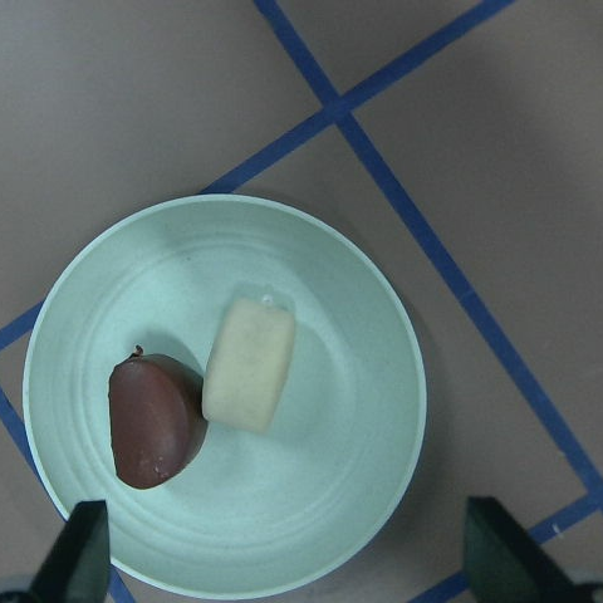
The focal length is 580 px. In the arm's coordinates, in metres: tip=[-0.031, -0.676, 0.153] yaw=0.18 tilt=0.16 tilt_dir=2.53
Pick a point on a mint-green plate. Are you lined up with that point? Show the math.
Mint-green plate: at (271, 509)
Where the gripper would land: (291, 414)
Error right in the image ≈ -0.011 m
Error up in the image ≈ -0.049 m
Image right, in the arm's axes = (cos(yaw), sin(yaw)) = (cos(0.18), sin(0.18)) = (0.984, 0.179)
Image up, in the arm's axes = (-sin(yaw), cos(yaw)) = (-0.179, 0.984)
Move = error right × image right + error up × image up = -0.011 × (0.984, 0.179) + (-0.049) × (-0.179, 0.984) = (-0.002, -0.050) m
Goal = tip + move = (-0.031, -0.676) + (-0.002, -0.050) = (-0.033, -0.726) m
Length of the move = √((-0.002)² + (-0.050)²) = 0.050 m
Lined up (within 0.02 m)? 0.050 ≥ 0.02, so no
